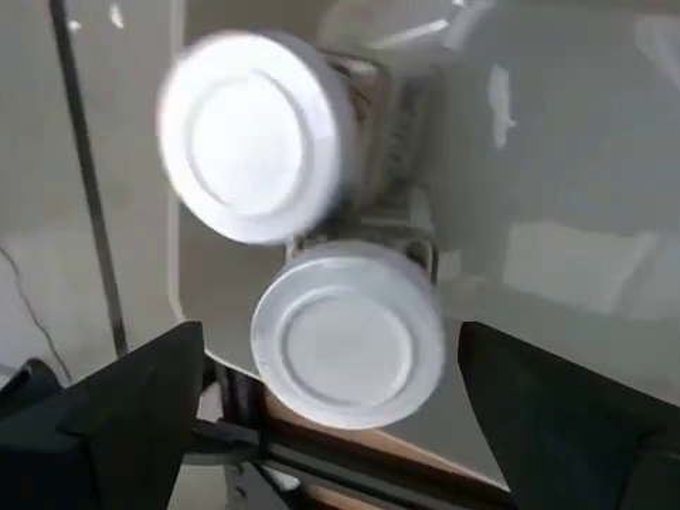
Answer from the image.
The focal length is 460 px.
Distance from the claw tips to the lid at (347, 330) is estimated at 1.8 centimetres.
